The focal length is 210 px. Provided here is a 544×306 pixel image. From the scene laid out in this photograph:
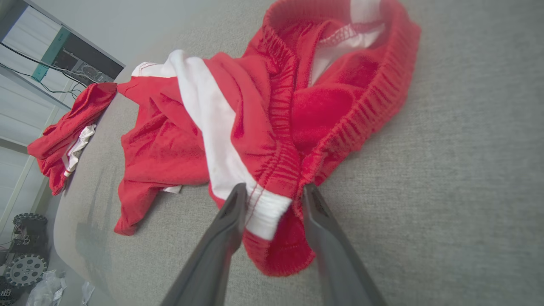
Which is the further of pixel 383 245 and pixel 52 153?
pixel 52 153

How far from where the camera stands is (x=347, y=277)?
61 mm

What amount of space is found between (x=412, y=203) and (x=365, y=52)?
78 millimetres

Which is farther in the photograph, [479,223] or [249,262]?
[249,262]

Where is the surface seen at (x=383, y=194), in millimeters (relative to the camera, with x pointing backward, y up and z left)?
(-99, -12, -53)

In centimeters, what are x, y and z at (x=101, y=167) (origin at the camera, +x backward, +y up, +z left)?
(-31.6, 0.3, 26.2)

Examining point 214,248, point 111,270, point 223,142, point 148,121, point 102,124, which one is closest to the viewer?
point 214,248

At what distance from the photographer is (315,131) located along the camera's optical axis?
0.392ft

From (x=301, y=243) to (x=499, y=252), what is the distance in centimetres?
7.9

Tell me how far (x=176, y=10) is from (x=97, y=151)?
55.0cm

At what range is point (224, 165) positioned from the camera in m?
0.114

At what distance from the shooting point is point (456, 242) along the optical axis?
80mm

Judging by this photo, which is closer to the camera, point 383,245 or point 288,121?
point 383,245

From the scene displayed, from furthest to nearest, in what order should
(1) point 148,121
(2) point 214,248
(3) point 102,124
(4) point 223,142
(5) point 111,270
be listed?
1. (3) point 102,124
2. (5) point 111,270
3. (1) point 148,121
4. (4) point 223,142
5. (2) point 214,248

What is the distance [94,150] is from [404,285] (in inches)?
18.81

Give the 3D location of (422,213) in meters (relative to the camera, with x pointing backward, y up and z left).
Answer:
(-0.089, -0.019, -0.065)

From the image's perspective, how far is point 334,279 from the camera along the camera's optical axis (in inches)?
2.46

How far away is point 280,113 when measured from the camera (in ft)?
0.399

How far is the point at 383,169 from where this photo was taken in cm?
10.2

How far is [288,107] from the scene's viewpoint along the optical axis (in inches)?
4.77

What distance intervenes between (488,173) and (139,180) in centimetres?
22.7

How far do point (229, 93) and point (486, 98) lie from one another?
12.4 cm

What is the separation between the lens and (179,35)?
0.345 metres
